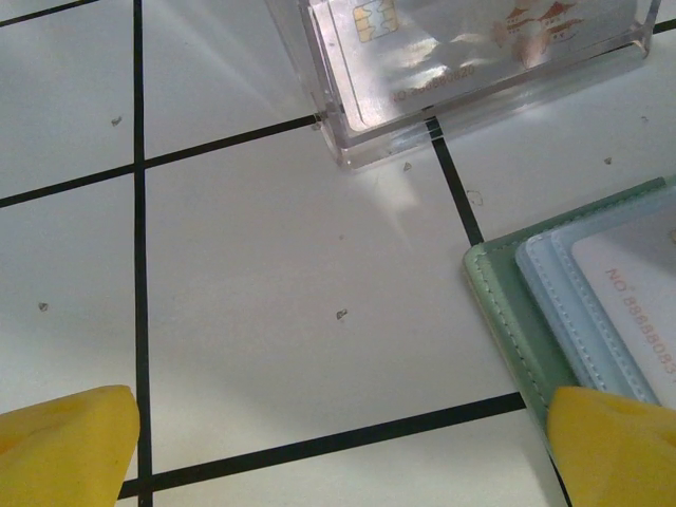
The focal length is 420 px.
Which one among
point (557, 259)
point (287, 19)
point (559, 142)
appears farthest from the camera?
point (287, 19)

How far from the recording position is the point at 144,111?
155 mm

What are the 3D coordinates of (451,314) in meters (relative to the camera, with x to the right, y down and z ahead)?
(0.031, 0.015, 0.110)

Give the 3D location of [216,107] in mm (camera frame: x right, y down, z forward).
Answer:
(-43, -54, 151)

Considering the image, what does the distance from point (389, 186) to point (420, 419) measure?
0.07 m

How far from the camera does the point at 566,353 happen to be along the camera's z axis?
9.5 centimetres

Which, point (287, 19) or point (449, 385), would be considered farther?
point (287, 19)

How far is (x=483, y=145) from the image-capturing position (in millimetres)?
129

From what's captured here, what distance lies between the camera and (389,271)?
11.7cm

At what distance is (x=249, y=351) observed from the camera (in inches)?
4.50

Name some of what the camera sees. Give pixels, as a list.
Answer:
- clear plastic box [465, 74]

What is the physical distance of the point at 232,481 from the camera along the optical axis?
0.336 feet

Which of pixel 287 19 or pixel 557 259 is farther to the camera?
pixel 287 19

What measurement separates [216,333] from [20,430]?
0.169 feet

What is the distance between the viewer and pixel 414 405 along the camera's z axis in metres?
0.10

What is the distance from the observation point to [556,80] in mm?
130

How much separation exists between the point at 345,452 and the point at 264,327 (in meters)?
0.04

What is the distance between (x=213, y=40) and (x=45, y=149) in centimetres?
7.6
